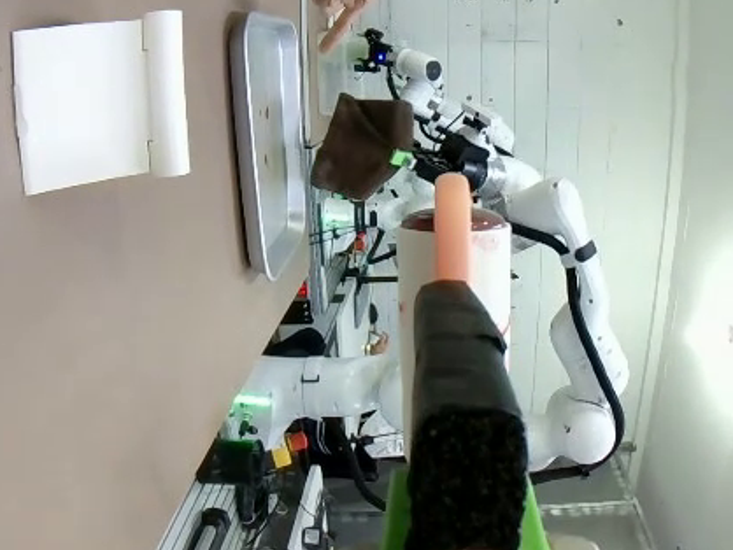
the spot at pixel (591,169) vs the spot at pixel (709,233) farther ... spot at pixel (591,169)
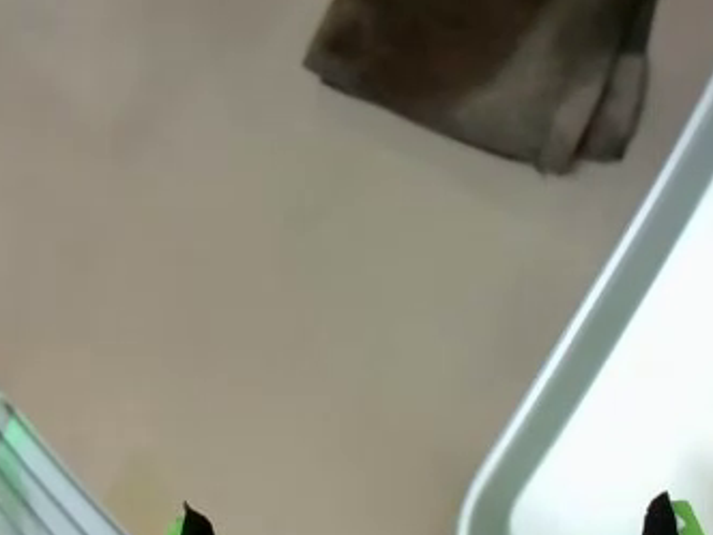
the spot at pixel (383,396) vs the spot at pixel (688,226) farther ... spot at pixel (383,396)
